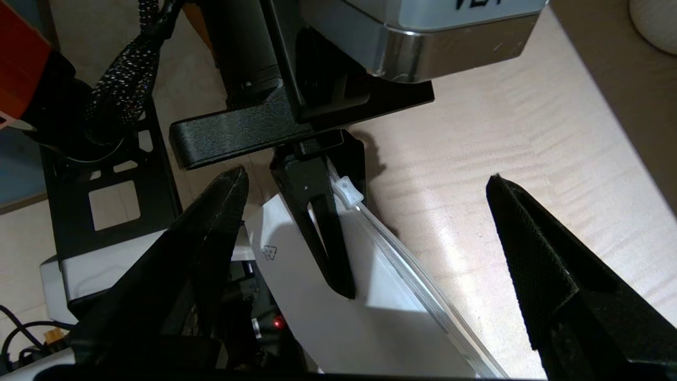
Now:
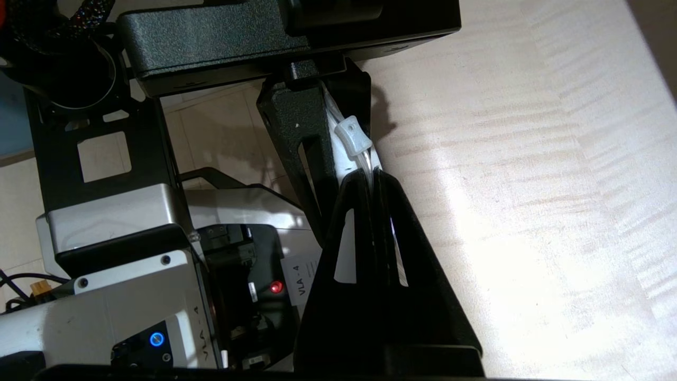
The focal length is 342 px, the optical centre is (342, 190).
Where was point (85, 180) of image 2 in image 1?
[96, 228]
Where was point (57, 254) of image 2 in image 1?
[69, 301]
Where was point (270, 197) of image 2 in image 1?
hidden
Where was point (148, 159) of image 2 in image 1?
[157, 204]
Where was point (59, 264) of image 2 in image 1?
[70, 311]
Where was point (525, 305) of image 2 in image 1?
[513, 331]
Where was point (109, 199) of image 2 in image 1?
[120, 245]
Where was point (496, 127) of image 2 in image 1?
[475, 170]
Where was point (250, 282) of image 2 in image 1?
[254, 318]
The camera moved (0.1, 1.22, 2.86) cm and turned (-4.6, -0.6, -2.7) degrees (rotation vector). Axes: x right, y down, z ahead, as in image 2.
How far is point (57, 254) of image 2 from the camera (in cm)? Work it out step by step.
Same point in image 1: (69, 301)
Lens distortion: small
Without the rotation = (69, 301) rotated by (4.6, 0.6, 2.7) degrees = (76, 258)
Shift in x = 76 - 57 = 19 px
Pixels from centre = 76 - 342 = -266 px
Depth = (focal length * move right - pixels from centre * move ahead) / shift = (342 * 0.1 - (-266) * 2.86) / 19 = (34.2 - (-760.76)) / 19 = 794.96 / 19 = 41.8 cm
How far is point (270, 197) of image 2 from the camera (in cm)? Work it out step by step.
Same point in image 1: hidden, so can't triangulate
Estimated depth: about 80.2 cm
